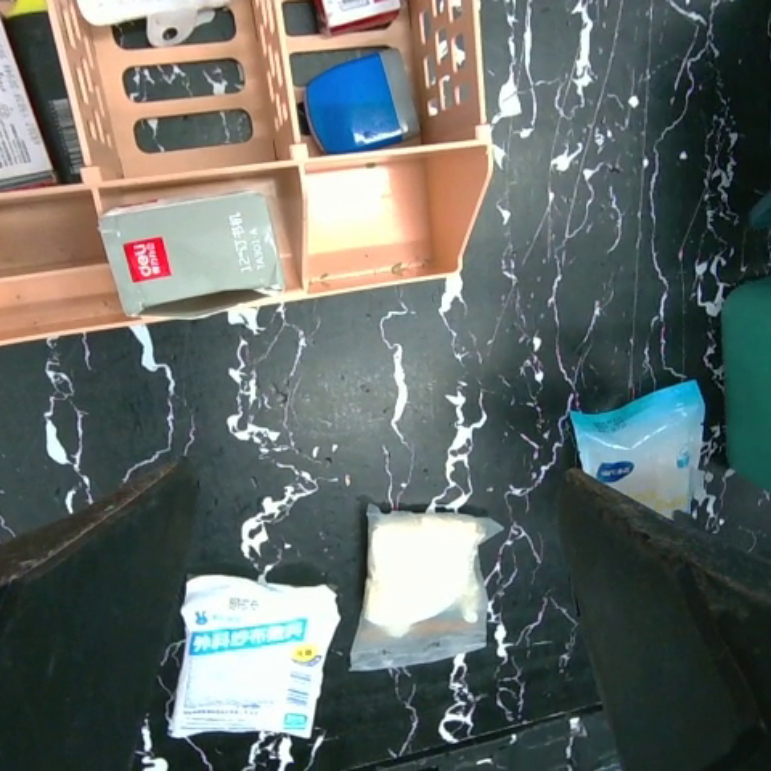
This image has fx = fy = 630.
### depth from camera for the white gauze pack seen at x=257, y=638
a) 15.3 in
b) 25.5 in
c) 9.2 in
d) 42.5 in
a) 15.3 in

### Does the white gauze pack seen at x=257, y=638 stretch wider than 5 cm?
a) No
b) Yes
b) Yes

